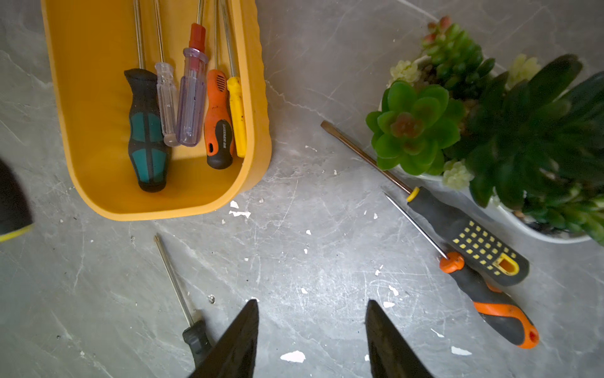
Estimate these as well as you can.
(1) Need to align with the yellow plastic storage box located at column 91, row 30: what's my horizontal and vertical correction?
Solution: The gripper is lined up with the yellow plastic storage box once it moves 201 mm to the left and 123 mm up.
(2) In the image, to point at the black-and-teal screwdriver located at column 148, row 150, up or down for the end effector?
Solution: To face the black-and-teal screwdriver located at column 148, row 150 head-on, the arm should shift in its camera frame up.
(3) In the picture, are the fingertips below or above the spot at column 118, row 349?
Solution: In the picture, the fingertips are above the spot at column 118, row 349.
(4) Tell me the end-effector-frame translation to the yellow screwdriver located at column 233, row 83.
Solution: The fingertips will meet the yellow screwdriver located at column 233, row 83 after a gripper-frame move of 68 mm to the left, 82 mm up and 157 mm forward.
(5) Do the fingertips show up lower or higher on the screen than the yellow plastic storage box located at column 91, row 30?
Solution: The fingertips are lower in the picture.
